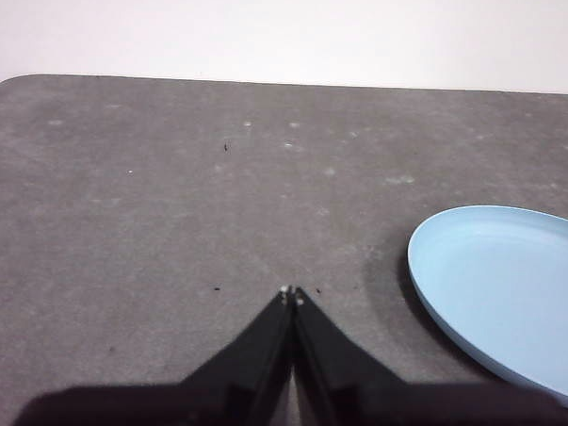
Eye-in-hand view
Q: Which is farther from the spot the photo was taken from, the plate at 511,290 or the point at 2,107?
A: the point at 2,107
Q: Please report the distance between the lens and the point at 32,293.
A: 289 millimeters
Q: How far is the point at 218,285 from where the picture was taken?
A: 307 millimeters
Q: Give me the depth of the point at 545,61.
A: 791 millimeters
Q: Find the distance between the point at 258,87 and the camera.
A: 733 millimeters
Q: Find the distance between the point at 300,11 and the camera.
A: 706 millimeters
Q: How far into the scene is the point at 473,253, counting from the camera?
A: 351 millimeters
